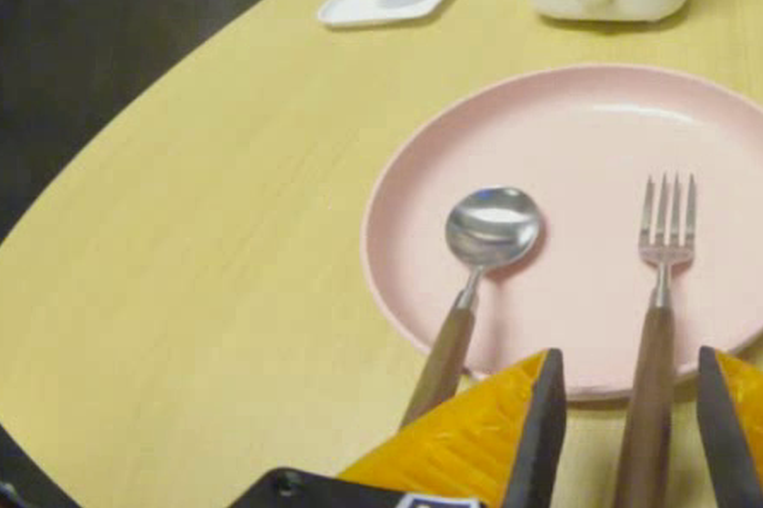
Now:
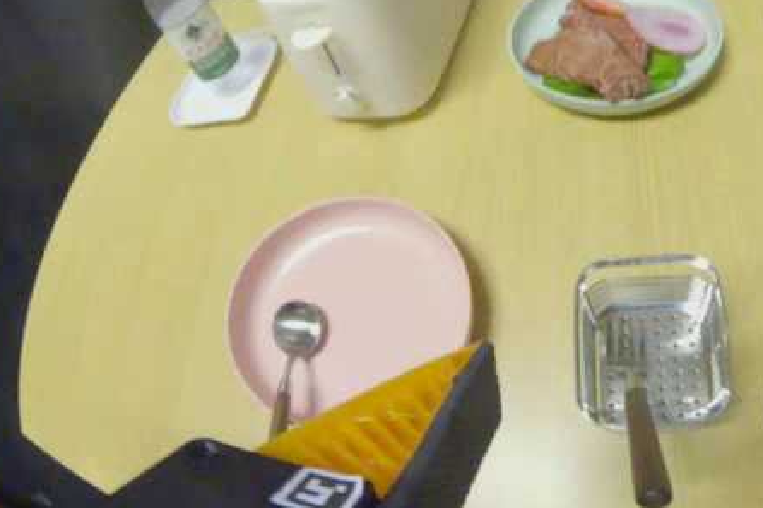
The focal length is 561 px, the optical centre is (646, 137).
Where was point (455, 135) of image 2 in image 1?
[714, 47]
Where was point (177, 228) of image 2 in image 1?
[291, 120]
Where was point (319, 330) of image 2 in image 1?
[532, 229]
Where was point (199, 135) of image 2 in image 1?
[351, 39]
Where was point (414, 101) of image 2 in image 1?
[667, 4]
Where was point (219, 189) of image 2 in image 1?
[369, 84]
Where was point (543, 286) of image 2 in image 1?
out of view
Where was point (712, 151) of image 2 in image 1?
out of view
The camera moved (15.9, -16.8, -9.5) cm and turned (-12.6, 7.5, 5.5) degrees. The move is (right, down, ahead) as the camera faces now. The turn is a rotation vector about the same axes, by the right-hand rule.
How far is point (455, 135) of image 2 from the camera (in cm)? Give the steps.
In image 1: (714, 47)
Lens distortion: too large to triangulate
Estimated depth ≈ 48.9 cm
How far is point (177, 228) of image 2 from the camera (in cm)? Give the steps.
In image 1: (291, 120)
Lens distortion: too large to triangulate
Estimated depth ≈ 41.3 cm
